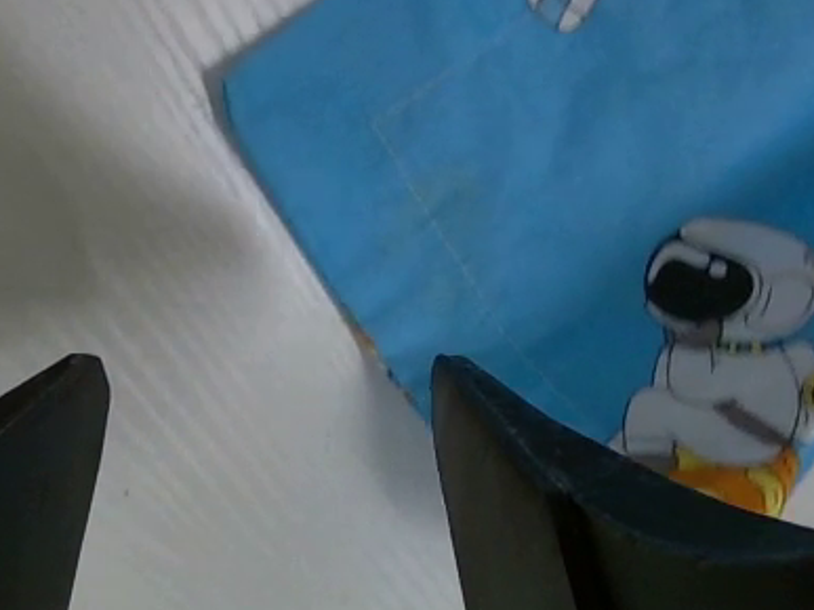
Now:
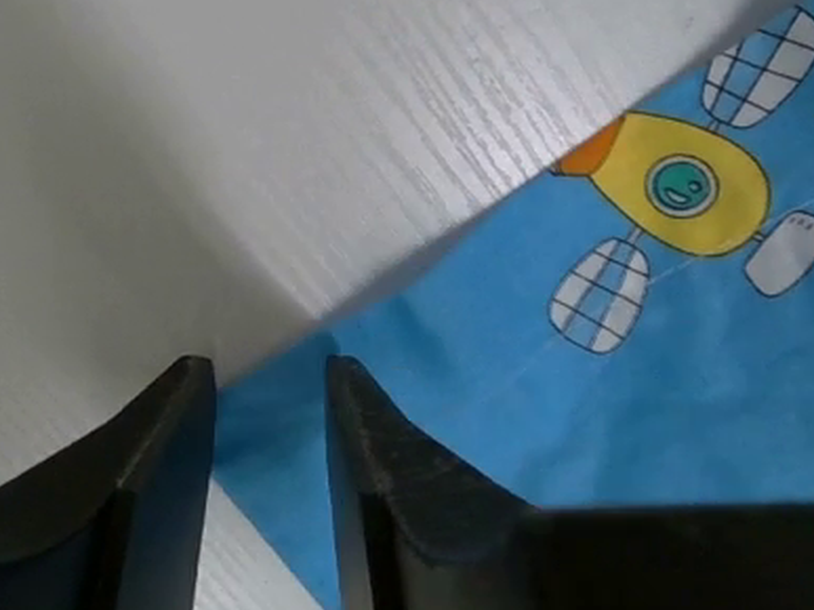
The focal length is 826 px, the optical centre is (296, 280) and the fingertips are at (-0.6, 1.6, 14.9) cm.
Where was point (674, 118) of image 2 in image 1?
out of view
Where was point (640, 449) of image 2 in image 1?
[591, 117]
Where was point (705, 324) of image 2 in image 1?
[653, 0]
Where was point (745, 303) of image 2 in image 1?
out of view
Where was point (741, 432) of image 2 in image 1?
[671, 94]
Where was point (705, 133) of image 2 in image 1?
out of view
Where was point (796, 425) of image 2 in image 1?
[711, 84]
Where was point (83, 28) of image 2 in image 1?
out of view
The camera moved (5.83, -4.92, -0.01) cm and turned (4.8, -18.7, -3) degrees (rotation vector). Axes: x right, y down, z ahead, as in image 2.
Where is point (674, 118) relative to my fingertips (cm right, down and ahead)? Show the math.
In image 1: out of view, so can't triangulate
Depth ≈ 14.0 cm
Right of the camera = (x − centre x) × depth / focal length = (674 − 296) × 14.0 / 826 = 6.4 cm
Down from the camera = (y − centre y) × depth / focal length = (118 − 280) × 14.0 / 826 = -2.7 cm
Offset = (right, down, depth) − fingertips = (6.4, -2.7, 14.0) − (-0.6, 1.6, 14.9) = (7.0, -4.3, -0.9) cm
If I closed now, would that point be between the fingertips? no
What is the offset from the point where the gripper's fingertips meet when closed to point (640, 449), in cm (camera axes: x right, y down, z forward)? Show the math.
In image 1: (591, 117)
Lens distortion: small
Without the rotation = (591, 117) rotated by (-4.8, 18.7, 3) degrees = (951, 190)
Disparity in x = 951 − 640 = 311 px
Pixels from centre = 951 − 296 = 655 px
Depth = (focal length × move right − pixels from centre × move ahead) / disparity = (826 × 5.83 − 655 × (-0.01)) / 311 = (4815.58 − (-6.55)) / 311 = 4822.13 / 311 = 15.5 cm
Right of the camera = (x − centre x) × depth / focal length = (640 − 296) × 15.5 / 826 = 6.5 cm
Down from the camera = (y − centre y) × depth / focal length = (449 − 280) × 15.5 / 826 = 3.2 cm
Offset = (right, down, depth) − fingertips = (6.5, 3.2, 15.5) − (-0.6, 1.6, 14.9) = (7.1, 1.6, 0.6) cm
If I closed now, would that point be between the fingertips? no
